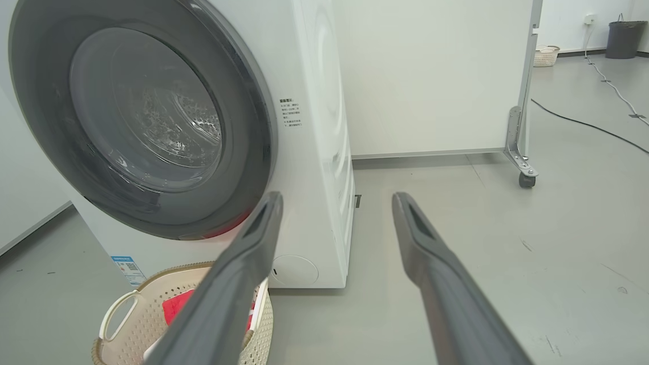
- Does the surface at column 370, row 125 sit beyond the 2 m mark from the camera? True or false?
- False
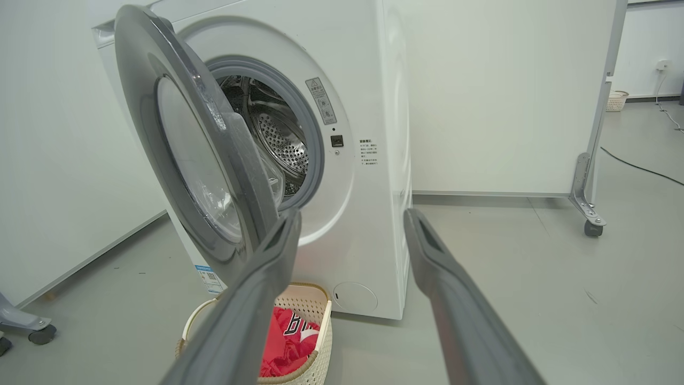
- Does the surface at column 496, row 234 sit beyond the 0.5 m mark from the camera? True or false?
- True
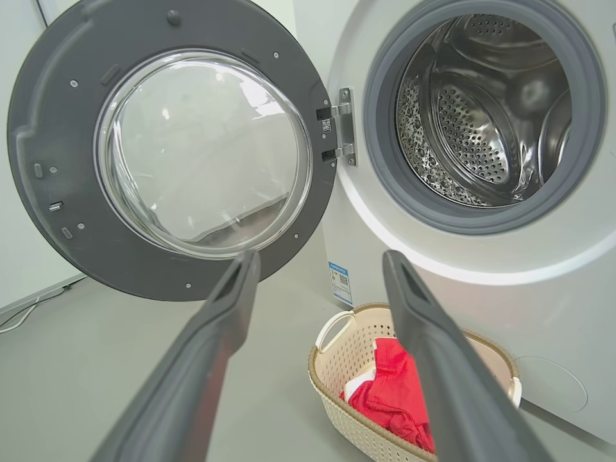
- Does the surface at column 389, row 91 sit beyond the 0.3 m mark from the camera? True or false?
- True
